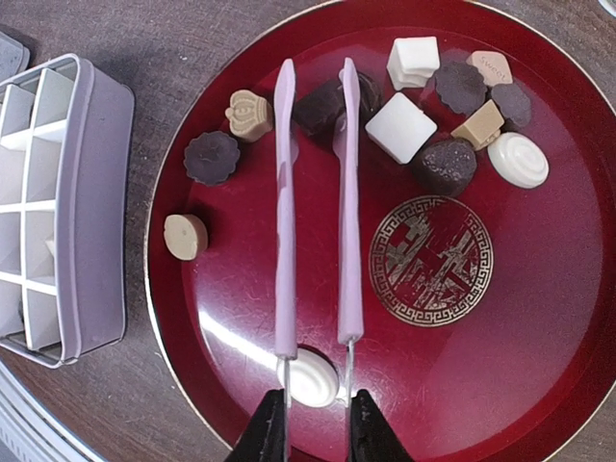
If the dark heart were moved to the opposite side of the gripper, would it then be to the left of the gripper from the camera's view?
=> yes
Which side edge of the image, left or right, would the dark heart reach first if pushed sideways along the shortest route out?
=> right
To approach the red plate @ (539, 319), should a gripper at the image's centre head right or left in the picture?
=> right
